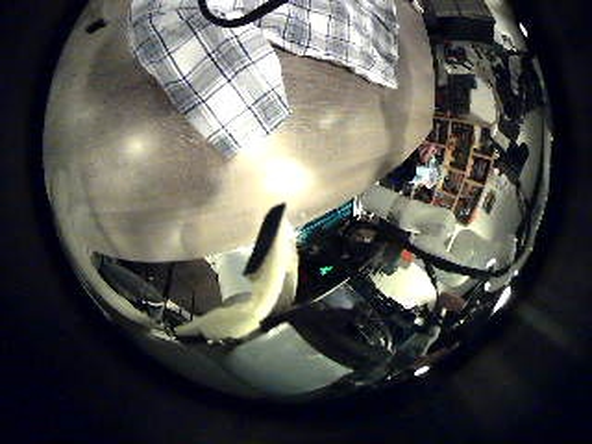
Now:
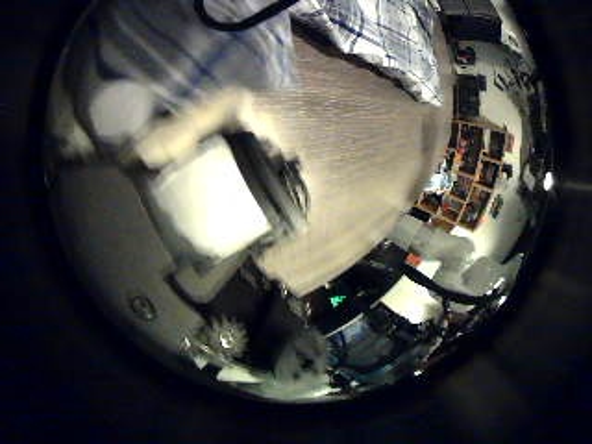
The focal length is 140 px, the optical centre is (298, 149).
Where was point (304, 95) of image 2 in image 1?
[285, 74]
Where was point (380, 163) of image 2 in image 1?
[335, 117]
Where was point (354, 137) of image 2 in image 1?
[312, 97]
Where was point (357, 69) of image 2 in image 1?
[314, 62]
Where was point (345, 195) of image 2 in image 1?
[310, 130]
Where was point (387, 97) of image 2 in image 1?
[337, 78]
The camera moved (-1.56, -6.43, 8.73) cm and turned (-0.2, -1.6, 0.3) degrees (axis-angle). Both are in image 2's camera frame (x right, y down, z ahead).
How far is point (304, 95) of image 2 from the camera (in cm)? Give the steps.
Match in image 1: (285, 74)
Lens distortion: too large to triangulate
Depth ≈ 7.2 cm
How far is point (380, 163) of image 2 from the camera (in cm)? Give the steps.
Match in image 1: (335, 117)
Lens distortion: too large to triangulate
Depth ≈ 12.2 cm
